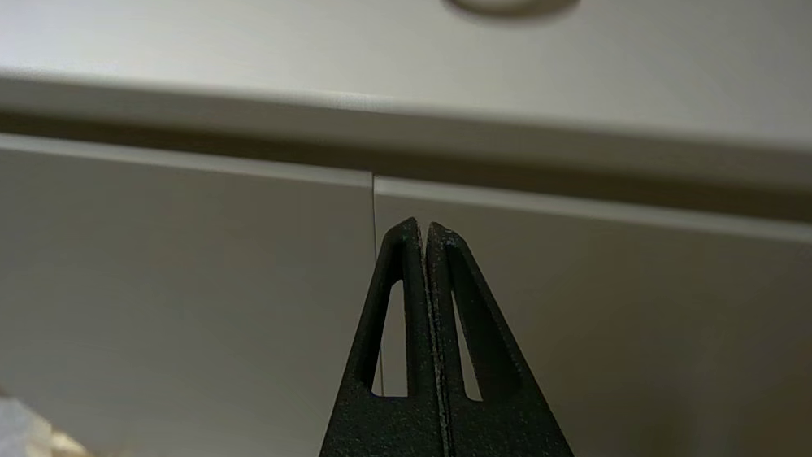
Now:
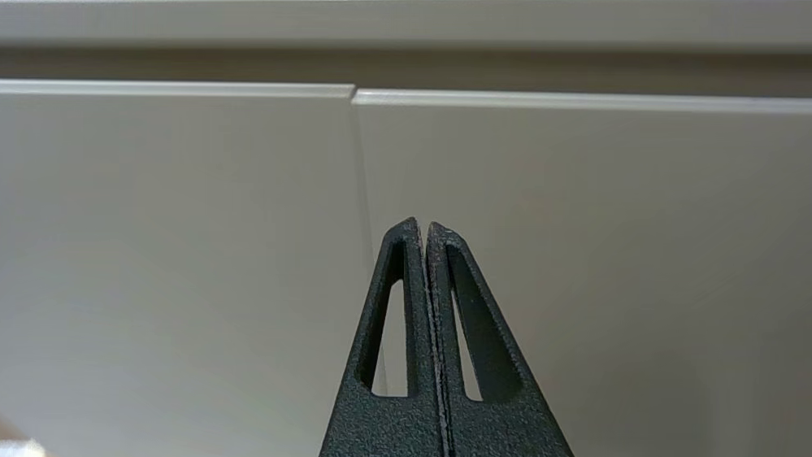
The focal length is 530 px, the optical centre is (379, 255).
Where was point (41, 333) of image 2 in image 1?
[53, 337]
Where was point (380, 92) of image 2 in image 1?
[398, 181]
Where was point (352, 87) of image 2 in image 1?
[370, 174]
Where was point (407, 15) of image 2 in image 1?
[430, 127]
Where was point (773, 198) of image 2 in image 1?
[765, 301]
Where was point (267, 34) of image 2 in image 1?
[290, 129]
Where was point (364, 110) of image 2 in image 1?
[381, 197]
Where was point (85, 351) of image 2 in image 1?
[96, 355]
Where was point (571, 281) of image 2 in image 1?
[567, 345]
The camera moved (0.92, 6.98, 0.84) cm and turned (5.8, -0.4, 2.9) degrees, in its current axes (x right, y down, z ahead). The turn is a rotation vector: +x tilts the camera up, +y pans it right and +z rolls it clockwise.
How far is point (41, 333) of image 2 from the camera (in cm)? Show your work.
Match in image 1: (53, 337)
Lens distortion: small
Without the rotation = (53, 337) rotated by (-5.8, 0.4, -2.9) degrees = (57, 409)
Parallax in y = 409 - 333 = 76 px
Pixels from centre = 409 - 255 = 154 px
Depth = (focal length * move down - pixels from centre * move ahead) / parallax = (530 * 6.98 - 154 * 0.84) / 76 = (3699.4 - 129.36) / 76 = 3570.04 / 76 = 47.0 cm
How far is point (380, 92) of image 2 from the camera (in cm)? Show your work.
Match in image 1: (398, 181)
Lens distortion: small
Without the rotation = (398, 181) rotated by (-5.8, 0.4, -2.9) degrees = (399, 234)
Parallax in y = 234 - 92 = 142 px
Pixels from centre = 234 - 255 = -21 px
Depth = (focal length * move down - pixels from centre * move ahead) / parallax = (530 * 6.98 - (-21) * 0.84) / 142 = (3699.4 - (-17.64)) / 142 = 3717.04 / 142 = 26.2 cm
